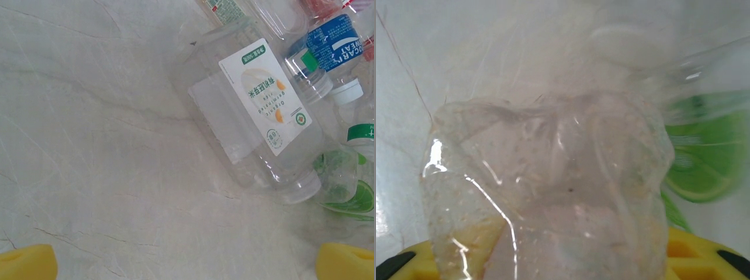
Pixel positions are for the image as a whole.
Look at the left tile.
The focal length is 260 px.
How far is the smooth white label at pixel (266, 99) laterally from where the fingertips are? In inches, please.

2.7 inches to the right

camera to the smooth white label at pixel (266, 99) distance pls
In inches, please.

about 8.4 inches

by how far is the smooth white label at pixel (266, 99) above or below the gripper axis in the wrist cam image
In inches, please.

0.9 inches up

